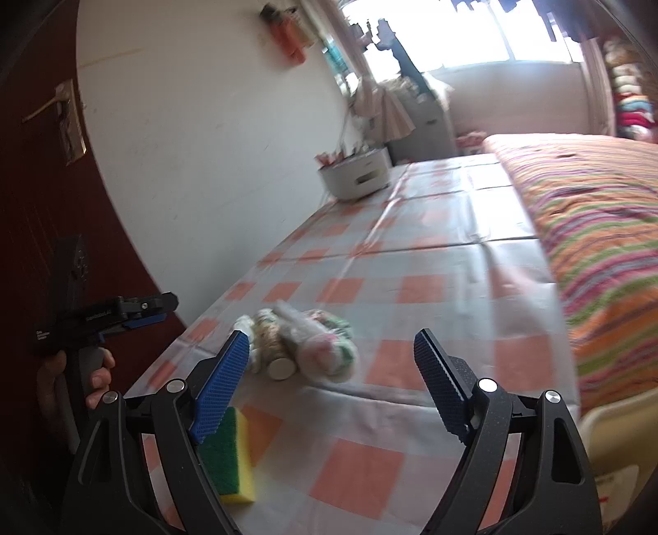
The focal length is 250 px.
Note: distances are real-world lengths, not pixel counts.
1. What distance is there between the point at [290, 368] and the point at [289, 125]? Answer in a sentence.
The point at [290, 368] and the point at [289, 125] are 1.022 meters apart.
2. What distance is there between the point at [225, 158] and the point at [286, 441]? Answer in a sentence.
The point at [225, 158] and the point at [286, 441] are 0.783 meters apart.
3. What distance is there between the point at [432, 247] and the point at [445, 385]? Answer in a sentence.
The point at [432, 247] and the point at [445, 385] are 0.316 meters apart.
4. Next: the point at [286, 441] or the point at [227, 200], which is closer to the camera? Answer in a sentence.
In the depth comparison of the point at [286, 441] and the point at [227, 200], the closer one is the point at [286, 441].
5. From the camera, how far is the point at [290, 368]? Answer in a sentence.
The z-distance from the camera to the point at [290, 368] is 0.241 meters.
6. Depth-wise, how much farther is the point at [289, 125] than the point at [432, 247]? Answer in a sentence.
Along the depth axis, the point at [289, 125] lies beyond the point at [432, 247] by 0.589 meters.
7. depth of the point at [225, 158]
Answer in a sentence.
The point at [225, 158] lies at roughly 0.702 meters from the camera.
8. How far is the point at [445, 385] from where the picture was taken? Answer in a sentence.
Relative to the camera, the point at [445, 385] sits at a depth of 0.078 meters.
